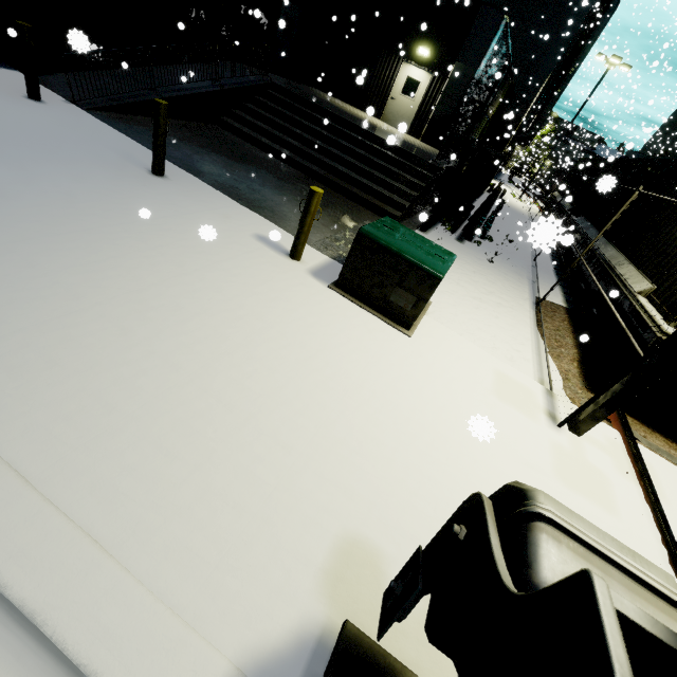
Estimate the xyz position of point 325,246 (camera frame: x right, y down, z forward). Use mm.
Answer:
(-258, -1786, 6605)

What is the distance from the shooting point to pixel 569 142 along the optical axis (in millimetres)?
57781

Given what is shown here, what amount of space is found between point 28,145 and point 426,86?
15.8 m

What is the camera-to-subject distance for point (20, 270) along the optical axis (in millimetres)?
3326

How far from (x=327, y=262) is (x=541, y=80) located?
30.1 metres

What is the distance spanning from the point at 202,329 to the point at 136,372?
0.83 meters

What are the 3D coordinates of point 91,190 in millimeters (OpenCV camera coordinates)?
(-3560, -2127, 4879)

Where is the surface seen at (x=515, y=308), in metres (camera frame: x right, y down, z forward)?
(4.31, -0.73, 8.24)

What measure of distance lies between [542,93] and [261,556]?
44.2 meters

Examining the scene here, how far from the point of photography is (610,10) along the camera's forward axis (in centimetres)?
2967

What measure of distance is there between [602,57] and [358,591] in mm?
22803

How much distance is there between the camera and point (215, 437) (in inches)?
108

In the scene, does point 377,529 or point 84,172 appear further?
point 84,172

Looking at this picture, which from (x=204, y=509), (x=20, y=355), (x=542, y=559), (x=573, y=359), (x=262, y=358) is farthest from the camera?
(x=573, y=359)

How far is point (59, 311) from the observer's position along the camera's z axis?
312 cm

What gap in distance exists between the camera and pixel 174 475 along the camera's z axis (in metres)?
2.43

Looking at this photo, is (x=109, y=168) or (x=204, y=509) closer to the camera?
(x=204, y=509)

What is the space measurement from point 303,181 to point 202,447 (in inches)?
334

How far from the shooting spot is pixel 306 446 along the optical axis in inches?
118

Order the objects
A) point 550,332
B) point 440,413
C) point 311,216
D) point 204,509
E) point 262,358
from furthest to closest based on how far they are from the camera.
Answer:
point 550,332
point 311,216
point 440,413
point 262,358
point 204,509

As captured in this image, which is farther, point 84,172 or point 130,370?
point 84,172

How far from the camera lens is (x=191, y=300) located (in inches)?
153

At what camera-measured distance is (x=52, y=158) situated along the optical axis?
5180 millimetres
